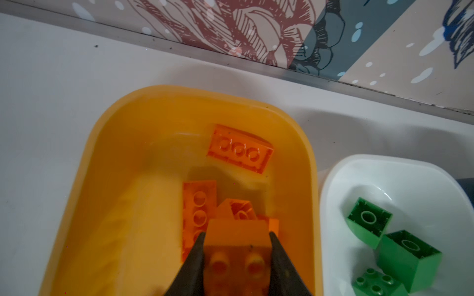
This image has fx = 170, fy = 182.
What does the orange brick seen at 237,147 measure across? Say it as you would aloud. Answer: three centimetres
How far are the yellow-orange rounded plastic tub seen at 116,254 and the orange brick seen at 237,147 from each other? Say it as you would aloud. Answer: thirteen centimetres
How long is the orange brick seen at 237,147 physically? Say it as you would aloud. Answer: six centimetres
